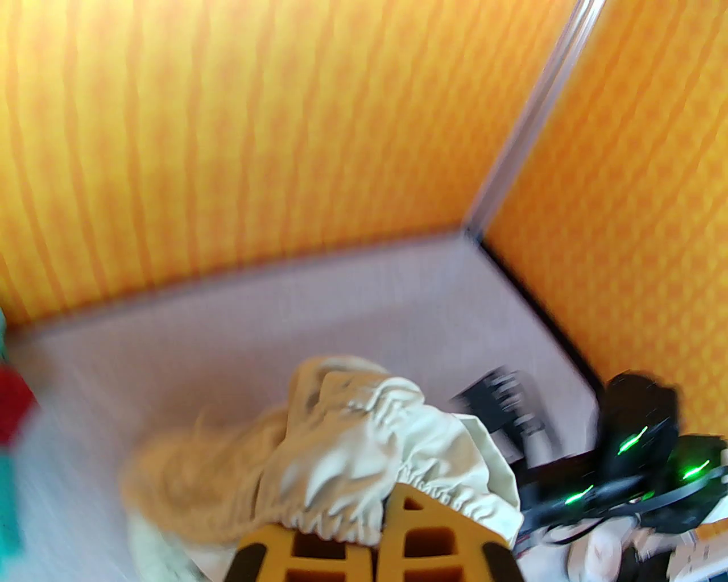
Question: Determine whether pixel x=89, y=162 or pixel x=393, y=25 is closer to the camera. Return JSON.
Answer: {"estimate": "pixel x=89, y=162"}

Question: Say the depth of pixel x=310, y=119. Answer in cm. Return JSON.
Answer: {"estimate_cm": 45.6}

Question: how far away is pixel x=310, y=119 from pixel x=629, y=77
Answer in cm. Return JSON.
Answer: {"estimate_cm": 56.0}

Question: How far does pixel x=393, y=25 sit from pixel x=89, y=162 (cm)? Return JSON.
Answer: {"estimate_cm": 40.9}

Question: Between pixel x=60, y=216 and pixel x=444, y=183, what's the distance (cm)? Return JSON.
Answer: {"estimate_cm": 66.0}

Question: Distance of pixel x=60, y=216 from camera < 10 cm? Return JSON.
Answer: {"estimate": false}

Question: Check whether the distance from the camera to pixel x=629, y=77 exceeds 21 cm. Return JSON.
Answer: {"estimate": true}

